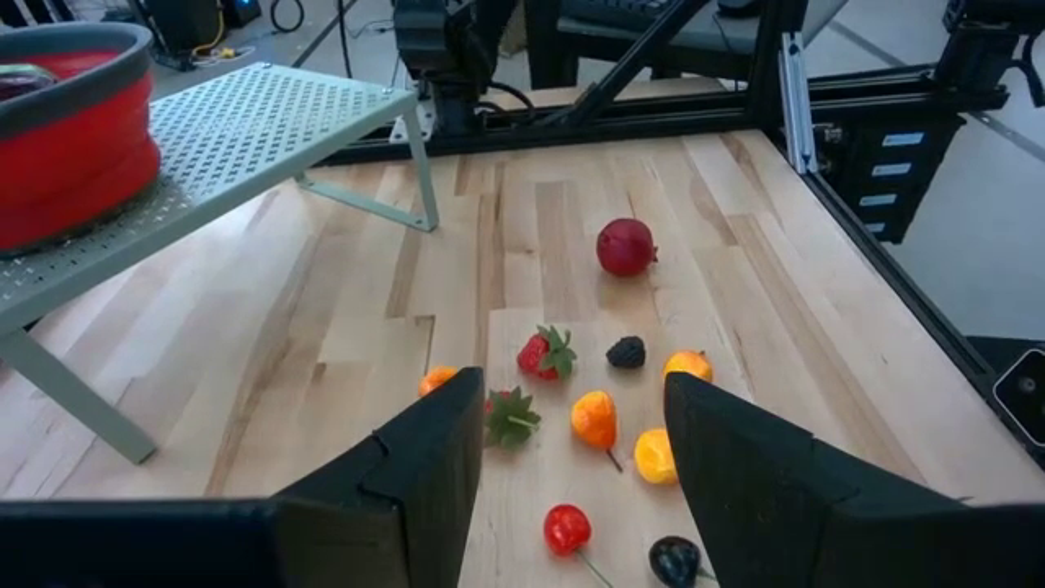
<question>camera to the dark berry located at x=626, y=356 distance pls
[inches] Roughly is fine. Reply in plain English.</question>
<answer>The estimated depth of the dark berry located at x=626, y=356 from the camera is 14 inches.</answer>
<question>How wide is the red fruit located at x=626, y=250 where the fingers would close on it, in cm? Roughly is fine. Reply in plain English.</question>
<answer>A gripper closing on the red fruit located at x=626, y=250 needs an opening of about 5 centimetres.</answer>
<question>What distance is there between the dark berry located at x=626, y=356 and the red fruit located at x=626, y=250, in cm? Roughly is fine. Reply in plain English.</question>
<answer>The distance from the dark berry located at x=626, y=356 to the red fruit located at x=626, y=250 is 10 centimetres.</answer>
